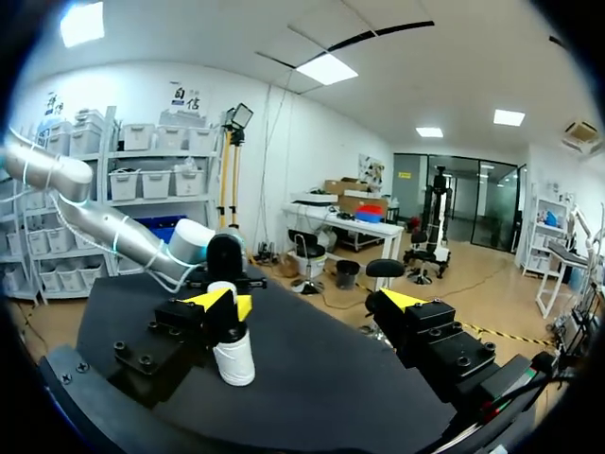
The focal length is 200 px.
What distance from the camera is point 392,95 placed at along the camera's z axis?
2.310 meters

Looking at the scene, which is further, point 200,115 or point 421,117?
point 421,117

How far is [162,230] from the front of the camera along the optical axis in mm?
1427

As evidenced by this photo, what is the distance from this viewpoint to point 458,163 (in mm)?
3728

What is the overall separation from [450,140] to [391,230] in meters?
3.572

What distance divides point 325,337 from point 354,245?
286.6 centimetres

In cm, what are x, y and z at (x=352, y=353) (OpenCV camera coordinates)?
(9.5, 27.3, 35.4)

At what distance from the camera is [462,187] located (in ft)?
12.294

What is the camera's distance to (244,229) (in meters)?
2.474

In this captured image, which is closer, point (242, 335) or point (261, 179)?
point (242, 335)

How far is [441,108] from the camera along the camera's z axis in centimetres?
221.8

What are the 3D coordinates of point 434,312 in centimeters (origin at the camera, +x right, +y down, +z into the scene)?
(5.4, 3.7, 6.7)

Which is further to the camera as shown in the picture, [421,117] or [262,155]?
[421,117]

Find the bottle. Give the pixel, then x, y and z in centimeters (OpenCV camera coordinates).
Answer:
(234, 357), at (-10.8, 19.7, 23.3)

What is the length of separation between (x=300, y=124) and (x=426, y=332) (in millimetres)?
3129

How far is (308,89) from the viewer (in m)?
2.474

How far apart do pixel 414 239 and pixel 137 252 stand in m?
2.657

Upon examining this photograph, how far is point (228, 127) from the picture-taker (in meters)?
1.518
